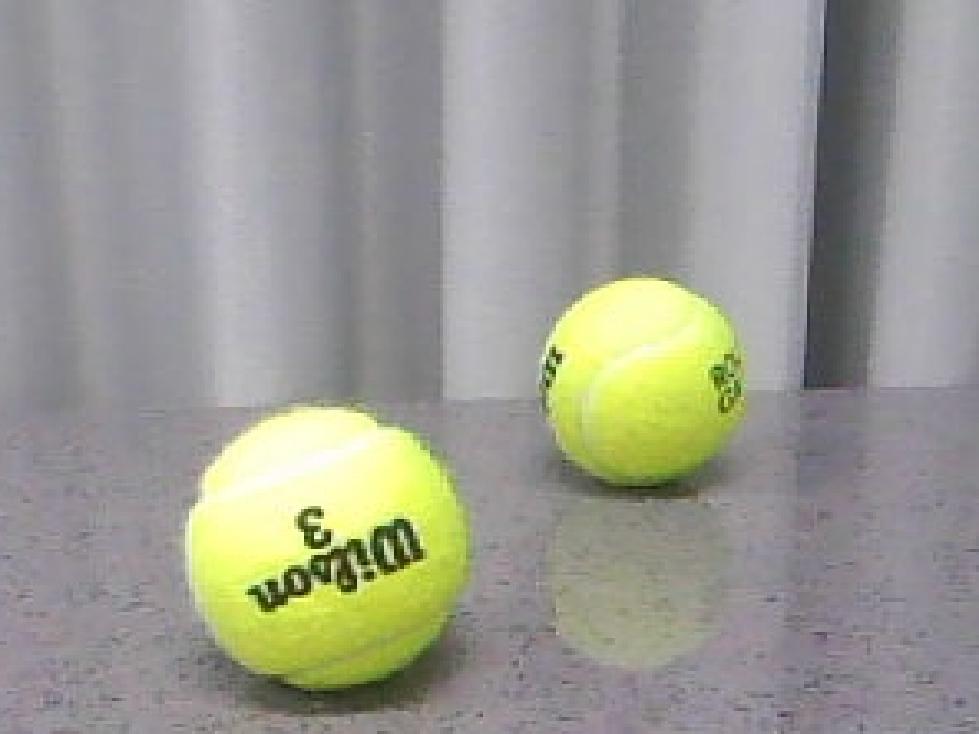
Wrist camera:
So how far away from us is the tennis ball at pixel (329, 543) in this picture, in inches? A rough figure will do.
14 inches or so.
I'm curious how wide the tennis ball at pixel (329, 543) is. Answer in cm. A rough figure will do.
Looks like 7 centimetres.
